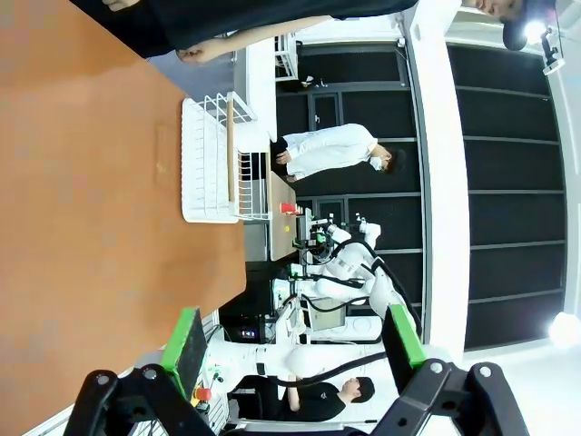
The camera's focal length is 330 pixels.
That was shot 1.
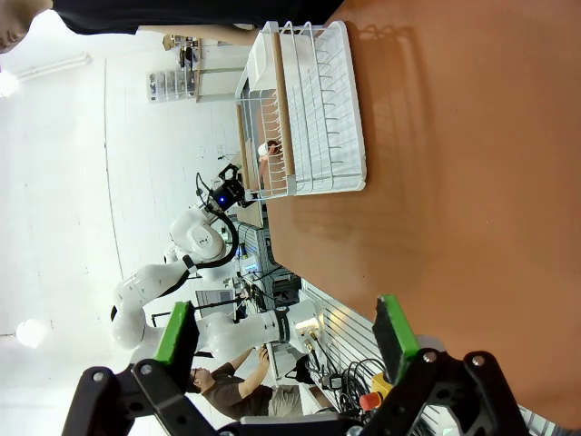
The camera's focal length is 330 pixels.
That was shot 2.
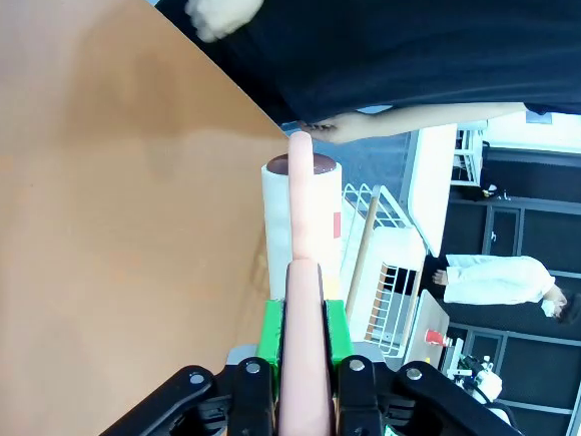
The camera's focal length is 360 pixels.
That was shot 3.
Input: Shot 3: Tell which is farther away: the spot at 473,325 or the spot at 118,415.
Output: Probably the spot at 473,325.
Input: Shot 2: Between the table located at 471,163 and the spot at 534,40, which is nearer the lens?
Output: The spot at 534,40, it seems.
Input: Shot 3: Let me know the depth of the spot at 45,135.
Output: It's about 0.29 m away.
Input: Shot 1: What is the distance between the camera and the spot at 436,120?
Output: The spot at 436,120 sits about 4.30 m away.
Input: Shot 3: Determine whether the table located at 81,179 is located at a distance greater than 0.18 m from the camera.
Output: yes
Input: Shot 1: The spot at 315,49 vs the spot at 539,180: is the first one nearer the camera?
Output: no
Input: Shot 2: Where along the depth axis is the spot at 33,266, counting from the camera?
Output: About 3.19 m.
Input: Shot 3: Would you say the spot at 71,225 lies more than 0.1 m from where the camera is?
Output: yes
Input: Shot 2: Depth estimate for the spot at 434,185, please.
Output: The camera is 0.40 m from the spot at 434,185.
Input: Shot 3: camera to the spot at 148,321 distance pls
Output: Approximately 0.41 m.
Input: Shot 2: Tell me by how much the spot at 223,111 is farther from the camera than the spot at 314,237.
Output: I'd say 3.23 m.
